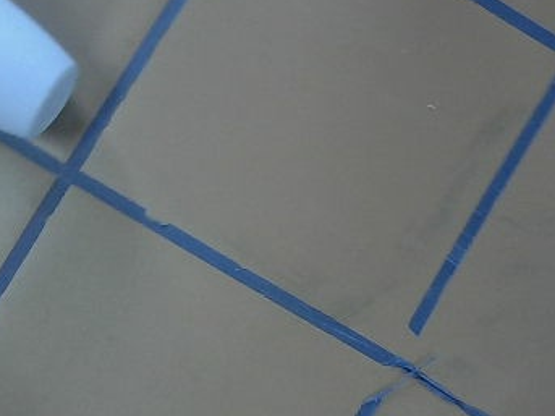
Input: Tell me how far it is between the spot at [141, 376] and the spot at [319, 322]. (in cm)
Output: about 11.9 centimetres
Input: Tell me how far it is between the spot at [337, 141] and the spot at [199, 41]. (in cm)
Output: about 11.0 centimetres
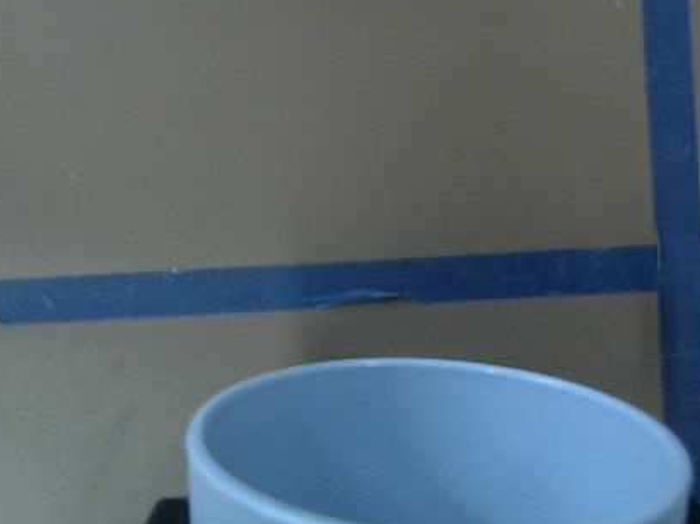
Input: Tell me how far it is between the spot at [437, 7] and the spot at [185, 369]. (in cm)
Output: about 9.4 centimetres
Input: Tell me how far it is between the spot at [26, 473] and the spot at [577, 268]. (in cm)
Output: about 12.7 centimetres
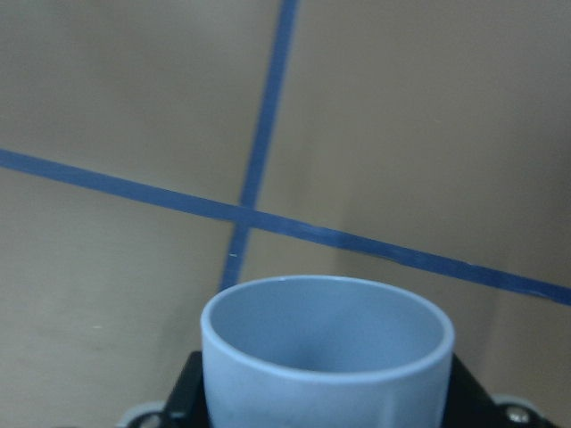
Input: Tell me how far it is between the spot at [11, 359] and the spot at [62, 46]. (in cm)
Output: about 17.9 centimetres
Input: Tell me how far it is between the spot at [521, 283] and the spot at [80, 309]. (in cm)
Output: about 24.9 centimetres
